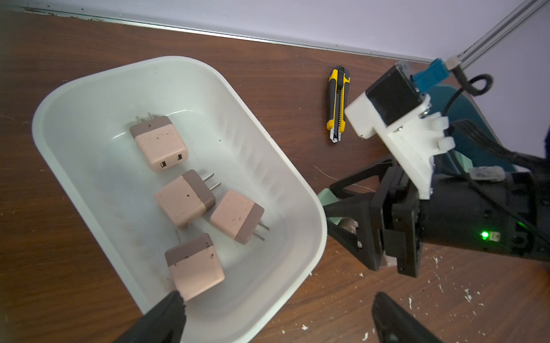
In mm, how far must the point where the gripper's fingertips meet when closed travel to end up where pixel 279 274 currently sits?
100

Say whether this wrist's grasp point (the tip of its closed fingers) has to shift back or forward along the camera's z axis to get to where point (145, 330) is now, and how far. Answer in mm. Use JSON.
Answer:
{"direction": "back", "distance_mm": 28}

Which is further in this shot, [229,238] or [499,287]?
[499,287]

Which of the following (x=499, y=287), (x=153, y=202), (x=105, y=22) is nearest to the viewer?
(x=153, y=202)

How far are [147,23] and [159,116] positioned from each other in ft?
0.569

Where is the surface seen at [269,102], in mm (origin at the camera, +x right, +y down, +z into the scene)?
(-9, -127, 311)

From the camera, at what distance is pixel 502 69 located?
513mm

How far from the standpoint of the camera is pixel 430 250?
1.010 ft

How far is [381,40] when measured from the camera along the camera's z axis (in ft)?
1.522

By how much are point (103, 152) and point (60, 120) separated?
0.052 meters

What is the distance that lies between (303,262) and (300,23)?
419mm

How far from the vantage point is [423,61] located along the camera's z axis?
1.802 ft

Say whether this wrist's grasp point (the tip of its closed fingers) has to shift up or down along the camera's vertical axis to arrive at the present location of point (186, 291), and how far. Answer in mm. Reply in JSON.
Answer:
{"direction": "down", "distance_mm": 37}

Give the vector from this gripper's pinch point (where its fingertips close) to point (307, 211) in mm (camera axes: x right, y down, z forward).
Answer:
(35, -25, 113)

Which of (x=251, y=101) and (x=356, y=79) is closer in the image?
(x=251, y=101)

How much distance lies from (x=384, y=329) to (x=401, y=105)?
12.8cm

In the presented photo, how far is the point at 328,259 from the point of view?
0.249m

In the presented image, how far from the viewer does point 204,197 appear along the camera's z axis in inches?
7.91

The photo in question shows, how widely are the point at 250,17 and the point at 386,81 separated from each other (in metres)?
0.328

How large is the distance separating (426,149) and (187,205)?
8.37 inches

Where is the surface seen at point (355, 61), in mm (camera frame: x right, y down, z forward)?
(179, -262, 428)

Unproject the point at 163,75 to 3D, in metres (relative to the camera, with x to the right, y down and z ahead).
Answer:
(-0.120, -0.112, 0.207)

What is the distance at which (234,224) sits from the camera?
0.201m

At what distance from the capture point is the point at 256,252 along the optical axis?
0.726 feet

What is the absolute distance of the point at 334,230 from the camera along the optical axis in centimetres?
20.4

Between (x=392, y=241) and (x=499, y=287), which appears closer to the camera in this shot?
(x=392, y=241)

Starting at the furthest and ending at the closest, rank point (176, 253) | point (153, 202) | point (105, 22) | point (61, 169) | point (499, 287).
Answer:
point (499, 287)
point (105, 22)
point (153, 202)
point (176, 253)
point (61, 169)
